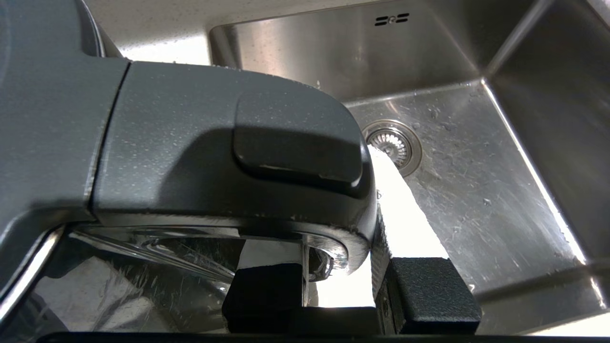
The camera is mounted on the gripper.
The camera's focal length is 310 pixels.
Input: Is the separation between the spot at <218, 23> and the camera under 50 centimeters? Return a boolean.
Output: True
Input: What's the depth to the spot at <565, 65> in centimetres? Tell me briefly.
Output: The spot at <565, 65> is at a depth of 43.5 centimeters.
Input: What depth does the camera see the spot at <488, 274> at in centimetres? Answer in a sentence.
Output: Looking through the camera, the spot at <488, 274> is about 47.0 centimeters away.
Input: Determine whether the spot at <516, 291> is positioned farther from the camera than the spot at <575, 327>. Return a boolean.
Output: True
Input: So how far is the spot at <444, 20> from the spot at <516, 291> in centimetres? Answer in a sentence.
Output: The 3D distance between the spot at <444, 20> and the spot at <516, 291> comes to 41.2 centimeters.
Input: Can you tell how far the spot at <444, 20> is from the camera in centimetres? Answer in a sentence.
Output: In camera coordinates, the spot at <444, 20> has a depth of 43.0 centimeters.
Input: Is the camera more than 100 centimeters away from the spot at <576, 134>? Return a boolean.
Output: False
Input: Calculate the distance from the spot at <488, 274> to the spot at <576, 134>. Give it in centimetres. Answer in a sentence.
Output: The segment joining the spot at <488, 274> and the spot at <576, 134> has a length of 23.9 centimeters.
